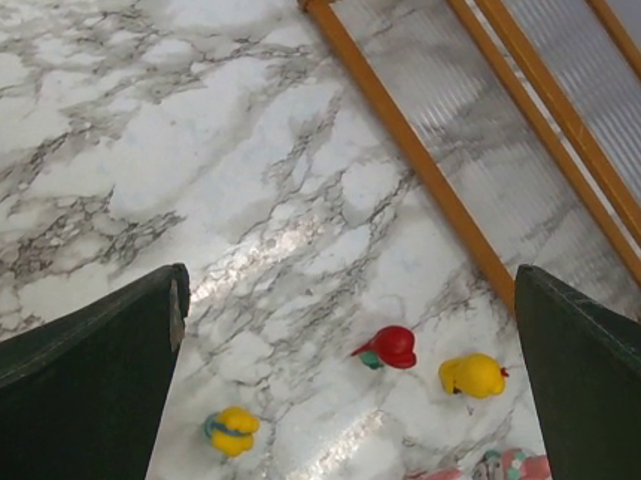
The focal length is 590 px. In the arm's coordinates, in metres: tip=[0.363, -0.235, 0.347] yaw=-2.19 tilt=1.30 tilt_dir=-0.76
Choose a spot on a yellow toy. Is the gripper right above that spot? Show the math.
Yellow toy: at (477, 376)
Where the gripper would land: (165, 385)
Offset right in the image ≈ 0.241 m
Offset up in the image ≈ 0.013 m
Image right, in the arm's axes = (cos(yaw), sin(yaw)) = (cos(-2.19), sin(-2.19)) = (-0.580, -0.814)
Image up, in the arm's axes = (-sin(yaw), cos(yaw)) = (0.814, -0.580)
Move = offset right × image right + offset up × image up = 0.241 × (-0.580, -0.814) + 0.013 × (0.814, -0.580) = (-0.129, -0.204) m
New position = tip + move = (0.363, -0.235) + (-0.129, -0.204) = (0.234, -0.439) m
Distance to move = √((-0.129)² + (-0.204)²) = 0.241 m
Lined up (within 0.02 m)? 0.241 ≥ 0.02, so no
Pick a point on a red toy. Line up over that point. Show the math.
Red toy: at (391, 346)
Where the gripper would land: (165, 385)
Offset right in the image ≈ 0.161 m
Offset up in the image ≈ 0.032 m
Image right, in the arm's axes = (cos(yaw), sin(yaw)) = (cos(-2.19), sin(-2.19)) = (-0.580, -0.814)
Image up, in the arm's axes = (-sin(yaw), cos(yaw)) = (0.814, -0.580)
Move = offset right × image right + offset up × image up = 0.161 × (-0.580, -0.814) + 0.032 × (0.814, -0.580) = (-0.067, -0.150) m
New position = tip + move = (0.363, -0.235) + (-0.067, -0.150) = (0.296, -0.385) m
Distance to move = √((-0.067)² + (-0.150)²) = 0.164 m
Lined up to begin with (within 0.02 m)? 0.164 ≥ 0.02, so no
